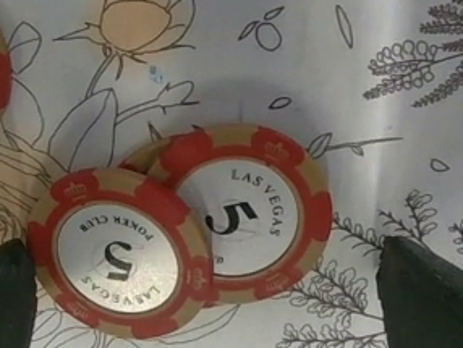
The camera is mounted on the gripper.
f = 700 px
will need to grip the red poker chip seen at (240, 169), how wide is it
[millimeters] Looks like 26 millimeters.
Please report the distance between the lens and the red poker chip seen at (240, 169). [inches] Approximately 5.4 inches.
